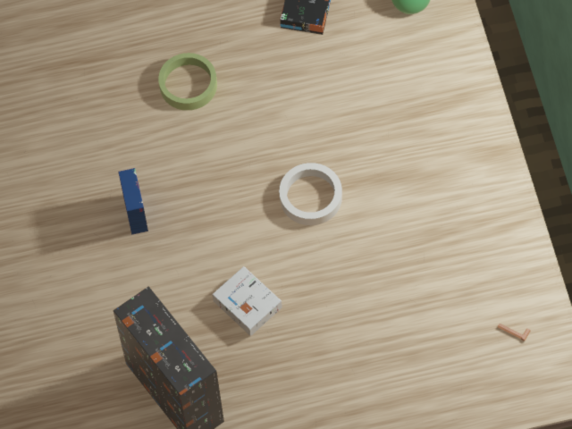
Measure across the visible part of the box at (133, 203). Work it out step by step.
Physical size: about 10.4 cm
Opposite edges: (126, 170), (140, 232)
Apparent size = sqrt((140 - 126)^2 + (232 - 170)^2) = 64 px
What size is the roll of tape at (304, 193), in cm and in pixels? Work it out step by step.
Physical size: about 9.6 cm
Opposite edges: (280, 193), (341, 193)
Apparent size = 341 - 280 = 61 px
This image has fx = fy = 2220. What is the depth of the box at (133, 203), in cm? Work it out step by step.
Depth = focal length * physical size / apparent size = 2220 * 10.4 / 64 = 360.8 cm
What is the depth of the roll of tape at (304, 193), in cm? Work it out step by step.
Depth = focal length * physical size / apparent size = 2220 * 9.6 / 61 = 349.4 cm
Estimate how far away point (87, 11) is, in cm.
365.2
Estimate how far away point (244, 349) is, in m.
3.378
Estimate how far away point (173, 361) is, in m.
3.152
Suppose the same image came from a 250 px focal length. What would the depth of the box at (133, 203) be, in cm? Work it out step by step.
Depth = focal length * physical size / apparent size = 250 * 10.4 / 64 = 40.6 cm
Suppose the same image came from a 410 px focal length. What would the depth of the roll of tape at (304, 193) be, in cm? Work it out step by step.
Depth = focal length * physical size / apparent size = 410 * 9.6 / 61 = 64.5 cm
